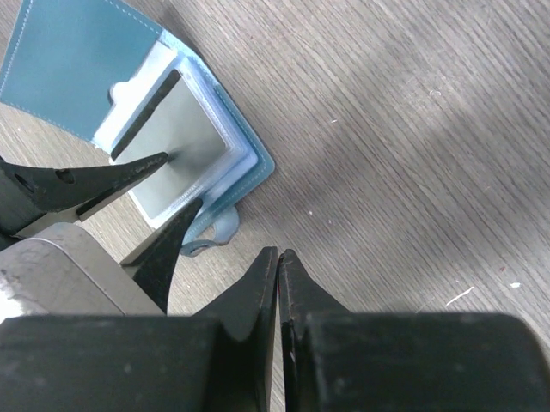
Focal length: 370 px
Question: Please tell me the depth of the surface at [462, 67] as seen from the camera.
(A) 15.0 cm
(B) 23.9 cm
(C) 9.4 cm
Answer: A

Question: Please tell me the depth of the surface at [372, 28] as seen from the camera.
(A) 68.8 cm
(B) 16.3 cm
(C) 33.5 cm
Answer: B

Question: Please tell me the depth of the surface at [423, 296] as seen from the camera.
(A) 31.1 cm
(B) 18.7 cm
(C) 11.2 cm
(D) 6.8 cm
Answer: B

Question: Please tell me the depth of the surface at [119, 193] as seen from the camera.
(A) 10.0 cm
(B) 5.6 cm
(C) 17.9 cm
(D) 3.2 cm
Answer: C

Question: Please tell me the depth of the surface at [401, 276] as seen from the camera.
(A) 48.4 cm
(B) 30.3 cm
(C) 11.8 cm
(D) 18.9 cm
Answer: D

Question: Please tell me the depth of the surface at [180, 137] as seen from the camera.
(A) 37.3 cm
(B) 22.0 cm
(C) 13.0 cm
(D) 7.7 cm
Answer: B

